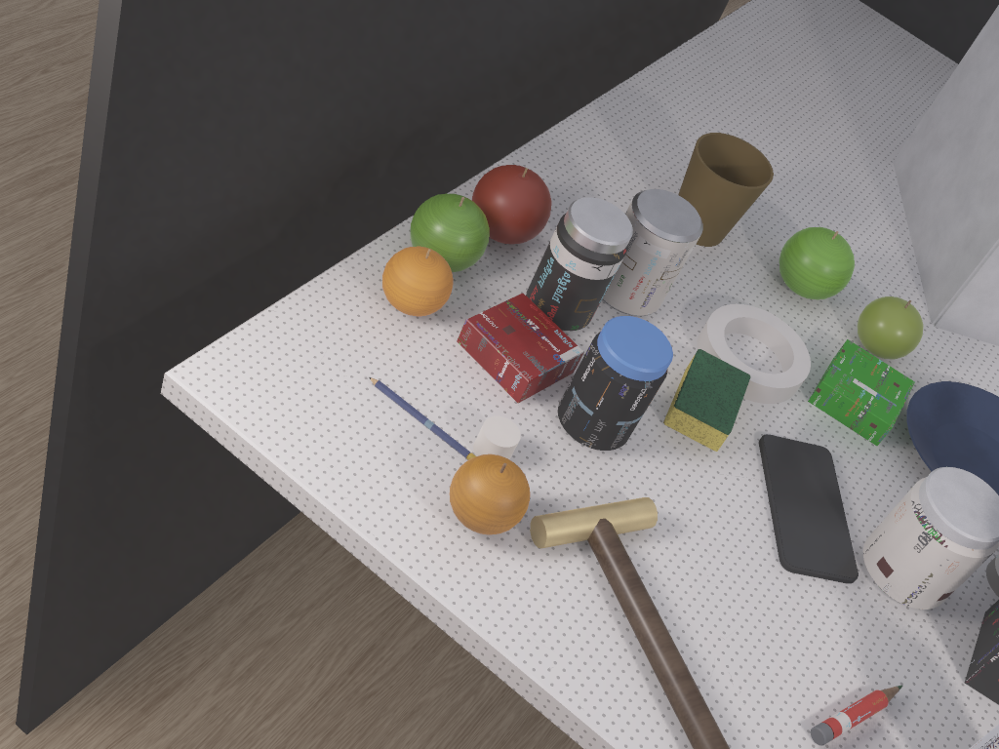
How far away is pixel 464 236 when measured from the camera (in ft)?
4.012

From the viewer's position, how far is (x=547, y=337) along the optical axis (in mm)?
1207

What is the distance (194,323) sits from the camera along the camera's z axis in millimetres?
1275

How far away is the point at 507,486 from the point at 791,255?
1.681 feet

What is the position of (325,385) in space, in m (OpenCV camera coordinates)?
(-0.149, 0.010, 1.125)

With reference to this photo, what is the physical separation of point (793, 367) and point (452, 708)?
78.8 centimetres

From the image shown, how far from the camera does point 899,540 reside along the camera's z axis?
1.136 metres

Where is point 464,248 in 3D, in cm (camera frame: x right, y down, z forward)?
(-3.2, -11.8, 122.6)

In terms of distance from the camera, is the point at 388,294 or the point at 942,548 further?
the point at 388,294

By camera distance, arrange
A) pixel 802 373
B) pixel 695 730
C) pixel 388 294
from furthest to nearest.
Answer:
pixel 802 373, pixel 388 294, pixel 695 730

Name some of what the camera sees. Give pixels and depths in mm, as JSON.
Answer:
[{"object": "phone", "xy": [807, 510], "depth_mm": 1197}, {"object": "can", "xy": [654, 251], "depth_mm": 1249}]

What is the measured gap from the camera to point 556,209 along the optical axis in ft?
4.569

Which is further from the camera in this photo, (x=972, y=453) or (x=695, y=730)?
(x=972, y=453)

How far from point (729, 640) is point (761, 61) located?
93.5 cm

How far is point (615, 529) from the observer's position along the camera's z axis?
1096 mm

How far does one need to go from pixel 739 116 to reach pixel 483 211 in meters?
0.497

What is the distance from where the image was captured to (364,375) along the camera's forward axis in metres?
1.147

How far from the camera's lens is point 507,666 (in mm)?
1006
